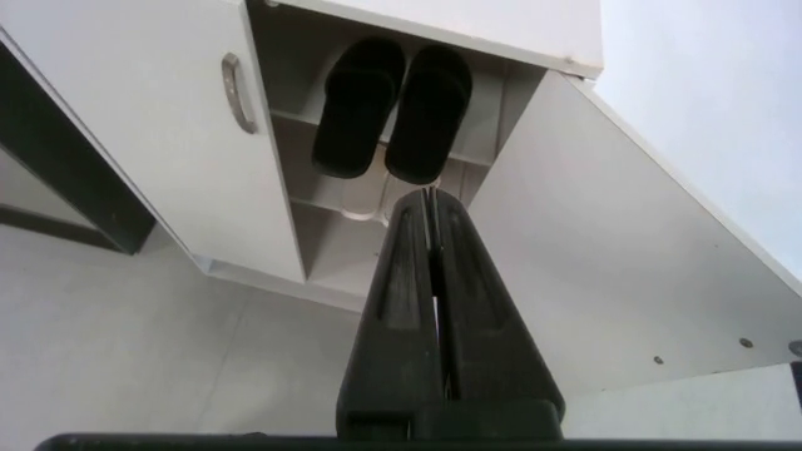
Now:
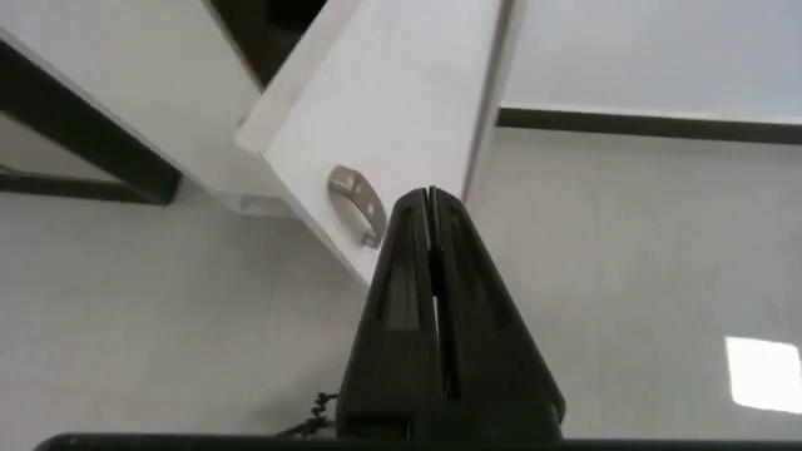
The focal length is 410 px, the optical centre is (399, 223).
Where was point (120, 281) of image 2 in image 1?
[63, 328]
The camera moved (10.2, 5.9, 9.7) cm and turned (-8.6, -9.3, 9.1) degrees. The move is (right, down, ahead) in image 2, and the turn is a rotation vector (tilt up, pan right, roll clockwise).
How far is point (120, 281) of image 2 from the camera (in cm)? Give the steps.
Same point in image 1: (63, 328)
Lens distortion: small
Without the rotation = (63, 328) rotated by (8.6, 9.3, -9.1) degrees = (183, 297)
Disparity in x = 183 - 120 = 63 px
Pixels from centre = 183 - 399 = -216 px
Depth = (focal length × move right - pixels from centre × move ahead) / disparity = (410 × 10.2 - (-216) × 9.7) / 63 = (4182 - (-2095.2)) / 63 = 6277.2 / 63 = 99.6 cm
